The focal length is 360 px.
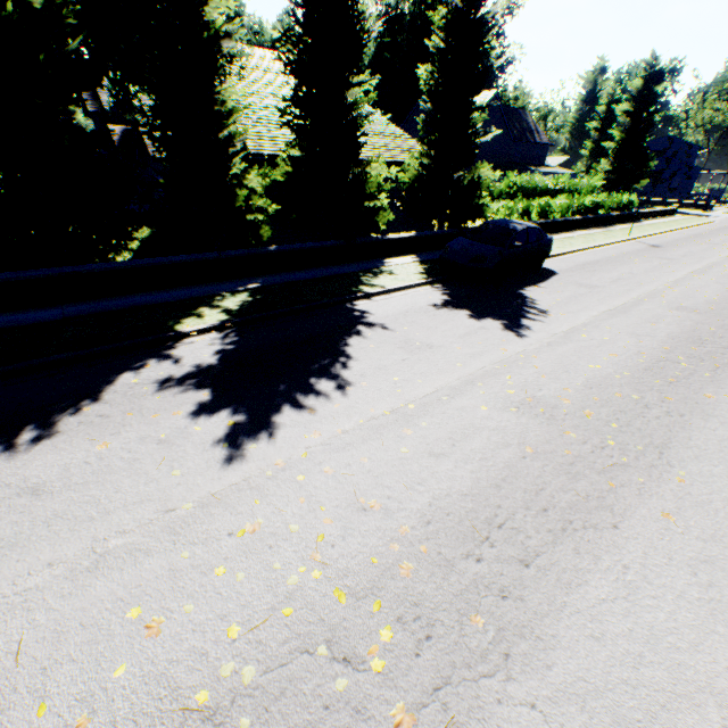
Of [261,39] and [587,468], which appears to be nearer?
[587,468]

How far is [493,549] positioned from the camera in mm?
3463

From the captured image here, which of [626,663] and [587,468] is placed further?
[587,468]

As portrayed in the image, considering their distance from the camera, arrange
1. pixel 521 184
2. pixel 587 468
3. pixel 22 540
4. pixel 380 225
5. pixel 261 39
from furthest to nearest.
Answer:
pixel 261 39 → pixel 521 184 → pixel 380 225 → pixel 587 468 → pixel 22 540

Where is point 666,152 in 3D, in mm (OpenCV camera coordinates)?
(55537, -38803, 66938)

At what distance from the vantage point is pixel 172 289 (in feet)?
32.1

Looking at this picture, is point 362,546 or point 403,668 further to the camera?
point 362,546

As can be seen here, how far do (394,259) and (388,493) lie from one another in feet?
37.0

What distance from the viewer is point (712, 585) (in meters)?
3.24

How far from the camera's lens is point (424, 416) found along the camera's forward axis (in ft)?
17.3

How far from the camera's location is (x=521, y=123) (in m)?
50.2

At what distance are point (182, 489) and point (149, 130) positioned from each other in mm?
10291

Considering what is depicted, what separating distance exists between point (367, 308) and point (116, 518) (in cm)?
688

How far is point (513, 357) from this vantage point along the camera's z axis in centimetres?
708

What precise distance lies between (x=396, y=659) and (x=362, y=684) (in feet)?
0.96

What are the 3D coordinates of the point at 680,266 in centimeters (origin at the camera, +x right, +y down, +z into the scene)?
(1308, -402, 1503)

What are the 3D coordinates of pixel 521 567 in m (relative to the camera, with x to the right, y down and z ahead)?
(1.44, 1.85, 3.32)

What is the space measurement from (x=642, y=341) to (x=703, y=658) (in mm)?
6856

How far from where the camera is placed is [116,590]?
3.02 metres

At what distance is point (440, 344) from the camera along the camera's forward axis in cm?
752

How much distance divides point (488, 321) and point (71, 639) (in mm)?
8536

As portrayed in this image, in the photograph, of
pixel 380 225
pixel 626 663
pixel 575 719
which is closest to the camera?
pixel 575 719

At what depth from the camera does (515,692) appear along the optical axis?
2.52m
